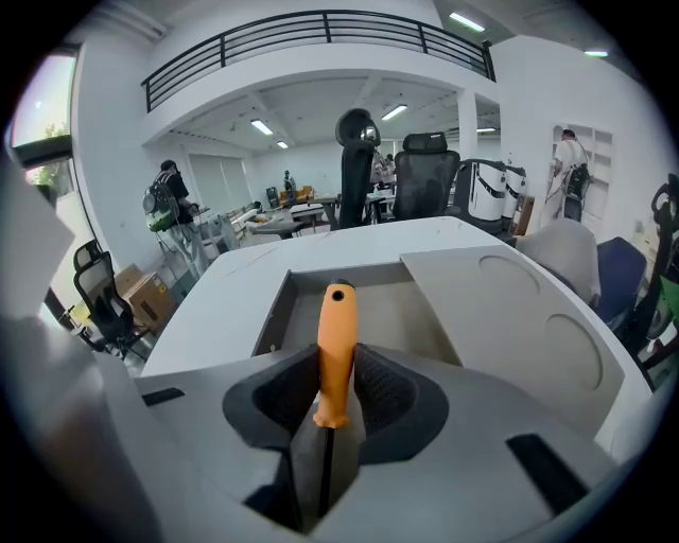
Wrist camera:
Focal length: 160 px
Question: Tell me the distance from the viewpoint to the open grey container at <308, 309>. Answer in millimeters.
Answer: about 201 mm

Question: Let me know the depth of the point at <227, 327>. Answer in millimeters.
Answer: about 187 mm

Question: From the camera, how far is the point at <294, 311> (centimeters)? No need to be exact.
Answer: about 20 cm

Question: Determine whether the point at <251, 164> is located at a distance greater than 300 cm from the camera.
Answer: yes

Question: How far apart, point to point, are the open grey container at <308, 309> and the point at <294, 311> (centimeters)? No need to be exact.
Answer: about 2 cm

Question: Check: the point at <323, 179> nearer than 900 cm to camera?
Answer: yes

